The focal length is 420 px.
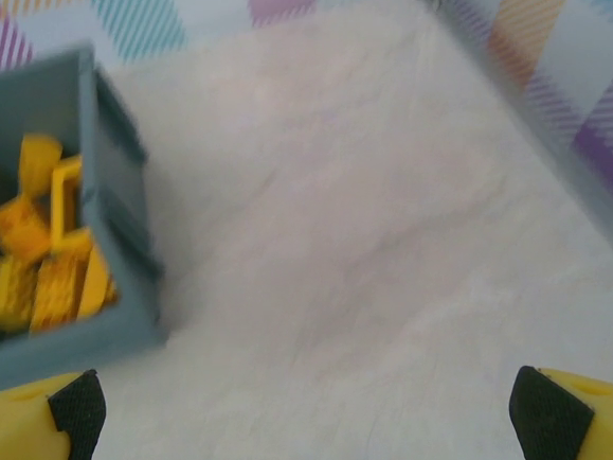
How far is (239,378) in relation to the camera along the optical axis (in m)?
0.307

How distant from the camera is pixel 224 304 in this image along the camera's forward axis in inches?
13.32

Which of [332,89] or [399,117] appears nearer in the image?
[399,117]

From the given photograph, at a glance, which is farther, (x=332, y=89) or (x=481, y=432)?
(x=332, y=89)

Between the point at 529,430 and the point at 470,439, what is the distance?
217 millimetres

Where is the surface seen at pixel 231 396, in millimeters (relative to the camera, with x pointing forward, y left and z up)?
(300, 55, -122)

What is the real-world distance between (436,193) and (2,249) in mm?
391

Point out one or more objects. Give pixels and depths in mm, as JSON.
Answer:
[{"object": "plaid wall", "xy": [559, 86], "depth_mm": 438}]

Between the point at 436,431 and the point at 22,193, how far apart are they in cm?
42.1

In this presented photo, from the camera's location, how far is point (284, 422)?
288 millimetres

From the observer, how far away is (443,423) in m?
0.278

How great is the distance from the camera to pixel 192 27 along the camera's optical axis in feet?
1.725

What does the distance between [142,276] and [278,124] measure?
0.212 meters

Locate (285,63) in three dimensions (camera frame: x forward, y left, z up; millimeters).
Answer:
(488, 25, 195)

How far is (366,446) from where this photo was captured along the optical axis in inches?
10.83

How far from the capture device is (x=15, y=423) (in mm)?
67

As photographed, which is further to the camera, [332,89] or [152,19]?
[152,19]

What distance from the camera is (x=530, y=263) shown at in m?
0.330
